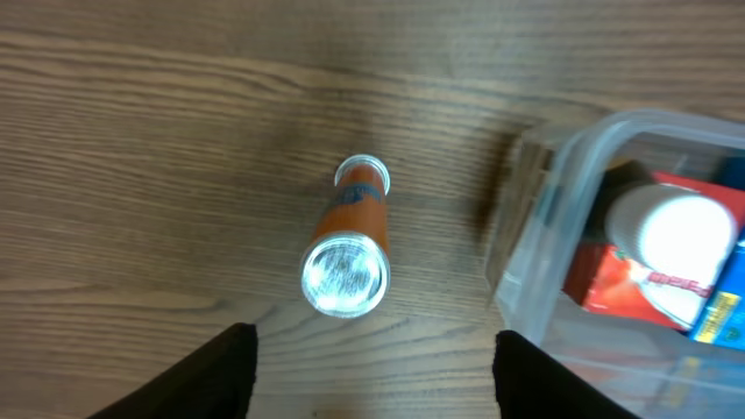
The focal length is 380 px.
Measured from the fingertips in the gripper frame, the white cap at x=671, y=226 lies 10.1cm to the right, 1.2cm up and 4.1cm forward.
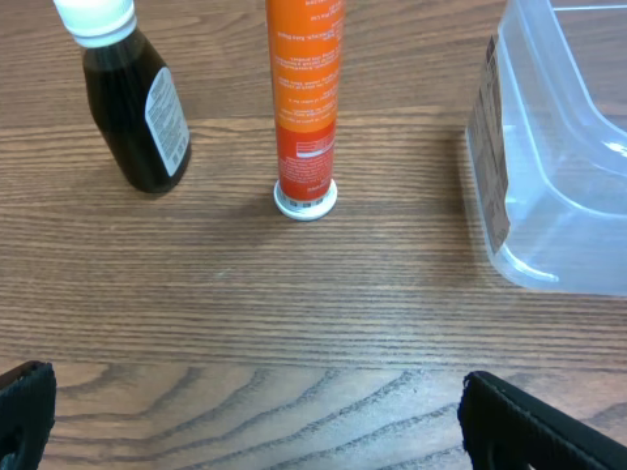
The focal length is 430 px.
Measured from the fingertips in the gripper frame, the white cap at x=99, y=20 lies 6.2cm to the left, 7.6cm up and 11.8cm forward.
